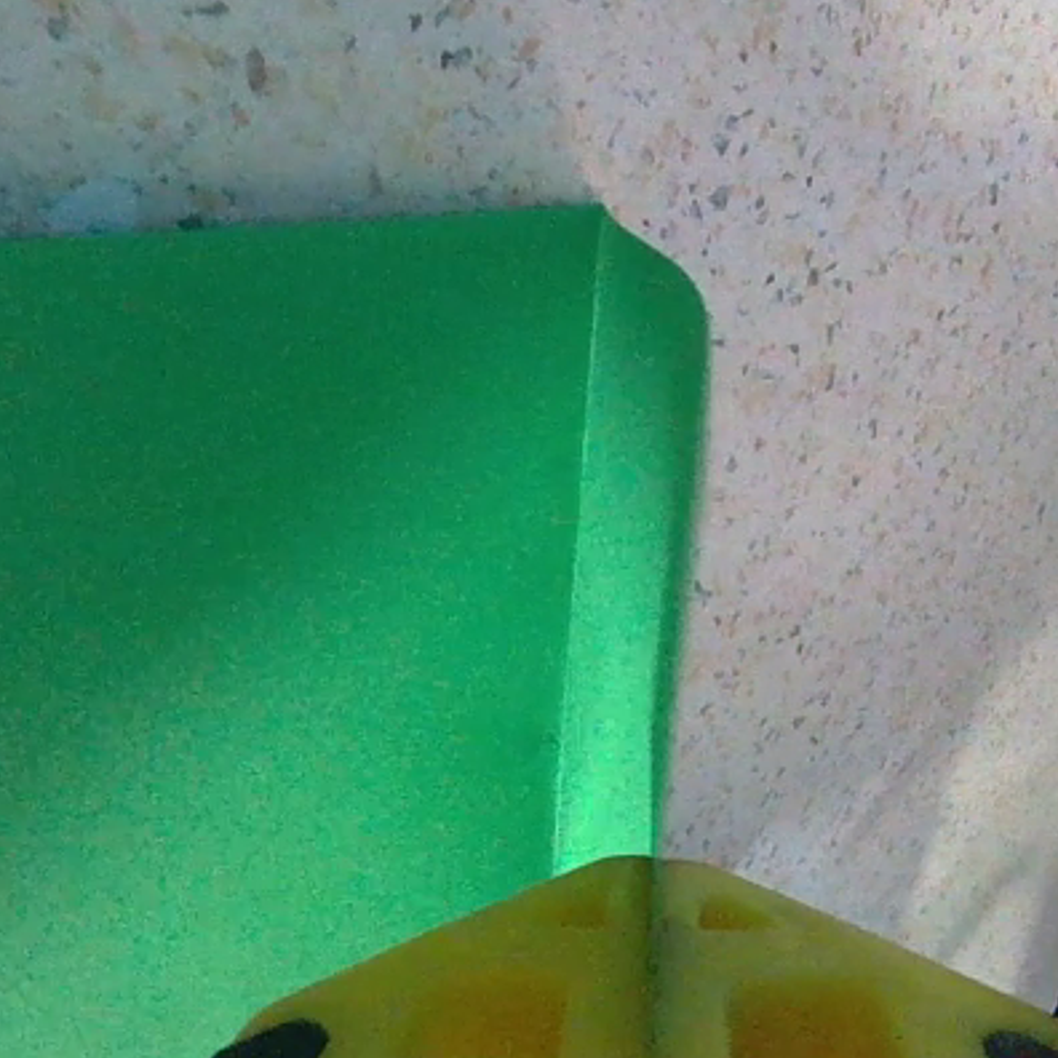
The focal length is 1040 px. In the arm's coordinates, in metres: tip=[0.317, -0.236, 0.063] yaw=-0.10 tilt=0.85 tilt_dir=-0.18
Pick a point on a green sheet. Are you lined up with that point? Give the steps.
Green sheet: pixel (236, 565)
Going straight down, the gripper lands at: (342, 691)
Gap right in the picture: about -0.008 m
Gap up in the picture: about 0.021 m
Picture right, in the arm's axes = (cos(yaw), sin(yaw)) = (cos(-0.10), sin(-0.10)) = (0.995, -0.100)
Picture up, in the arm's axes = (-sin(yaw), cos(yaw)) = (0.100, 0.995)
Move = gap right * picture right + gap up * picture up = -0.008 * (0.995, -0.100) + 0.021 * (0.100, 0.995) = (-0.006, 0.022) m
Target = tip + move = (0.317, -0.236) + (-0.006, 0.022) = (0.311, -0.214) m
Length of the move = sqrt((-0.006)^2 + 0.022^2) = 0.023 m
Lined up (within 0.02 m)? 0.023 >= 0.02, so no
